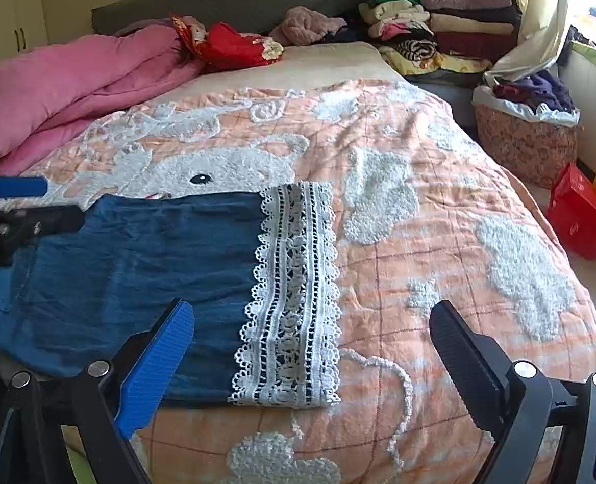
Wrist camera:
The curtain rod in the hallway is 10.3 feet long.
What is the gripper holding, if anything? The gripper isn't holding anything.
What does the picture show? A robot gripper is over a bed with a peach and white cover, where a piece of blue fabric with white lace trim lies flat, with folded clothes and a basket in the background.
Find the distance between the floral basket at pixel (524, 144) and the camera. 104.5 centimetres
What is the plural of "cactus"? Cacti or cactuses
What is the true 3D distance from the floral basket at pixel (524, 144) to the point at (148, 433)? 149.4 centimetres
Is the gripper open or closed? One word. Open
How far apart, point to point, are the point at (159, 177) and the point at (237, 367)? 32.3 centimetres
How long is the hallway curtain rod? 10.3 feet
